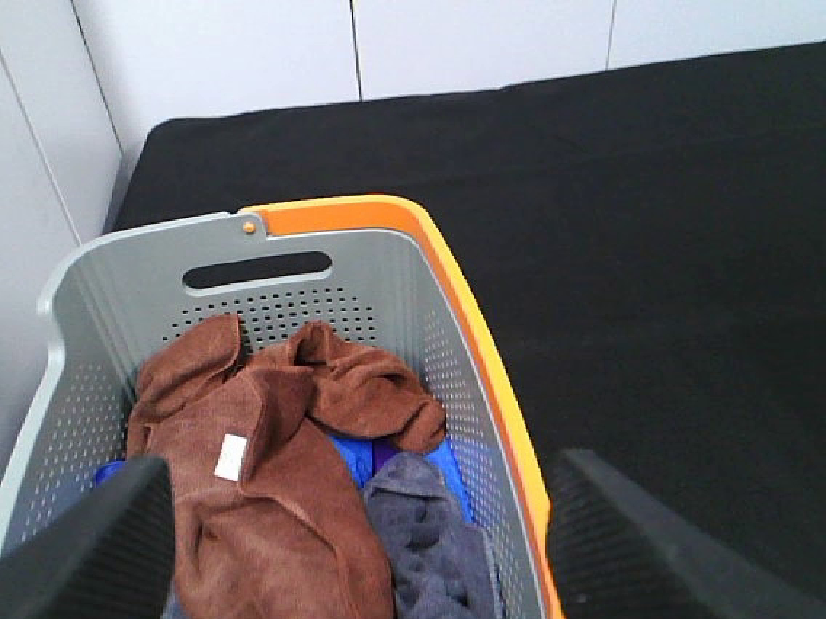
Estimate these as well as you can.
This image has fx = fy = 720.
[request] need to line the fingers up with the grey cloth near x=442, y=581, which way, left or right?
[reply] Looks like right.
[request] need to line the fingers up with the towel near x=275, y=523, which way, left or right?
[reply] Looks like left.
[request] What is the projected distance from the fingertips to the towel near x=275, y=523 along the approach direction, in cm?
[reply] That'd be 24.4cm.
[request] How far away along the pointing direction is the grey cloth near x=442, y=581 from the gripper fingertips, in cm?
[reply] About 21.3cm.
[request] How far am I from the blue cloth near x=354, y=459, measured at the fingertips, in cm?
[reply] Looks like 39.1cm.
